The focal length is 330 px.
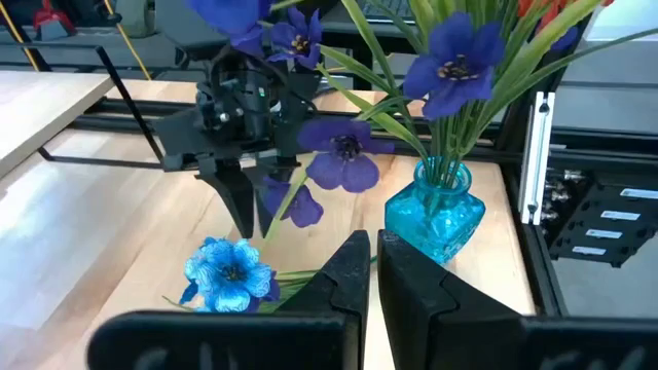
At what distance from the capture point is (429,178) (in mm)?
269

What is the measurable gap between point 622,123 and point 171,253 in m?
2.356

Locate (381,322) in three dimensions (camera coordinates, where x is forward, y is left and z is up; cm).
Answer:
(31.5, -4.7, -12.7)

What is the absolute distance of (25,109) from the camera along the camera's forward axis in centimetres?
33.5

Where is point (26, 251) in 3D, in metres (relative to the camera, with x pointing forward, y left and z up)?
(0.393, 0.365, -0.075)

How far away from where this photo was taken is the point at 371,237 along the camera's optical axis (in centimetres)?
38.5

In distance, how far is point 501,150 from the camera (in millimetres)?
456

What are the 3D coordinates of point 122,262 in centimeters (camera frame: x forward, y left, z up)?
(37.6, 23.8, -8.5)

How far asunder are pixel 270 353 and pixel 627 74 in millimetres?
3066

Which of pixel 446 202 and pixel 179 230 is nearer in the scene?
pixel 446 202

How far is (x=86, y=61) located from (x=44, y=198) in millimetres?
3047

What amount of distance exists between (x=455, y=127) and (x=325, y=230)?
21.8cm

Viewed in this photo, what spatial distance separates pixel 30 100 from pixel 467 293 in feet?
1.516

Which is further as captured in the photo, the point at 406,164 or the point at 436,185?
the point at 406,164

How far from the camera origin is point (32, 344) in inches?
12.35

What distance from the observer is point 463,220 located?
0.278m

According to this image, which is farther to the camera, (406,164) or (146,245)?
(406,164)

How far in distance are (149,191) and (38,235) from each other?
0.134 meters

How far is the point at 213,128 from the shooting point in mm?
252

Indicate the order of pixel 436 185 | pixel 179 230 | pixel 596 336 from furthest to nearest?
pixel 179 230 → pixel 436 185 → pixel 596 336

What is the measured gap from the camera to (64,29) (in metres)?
3.206

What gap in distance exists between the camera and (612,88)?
6.904 ft

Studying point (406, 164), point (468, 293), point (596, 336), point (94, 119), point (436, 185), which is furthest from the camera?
point (94, 119)
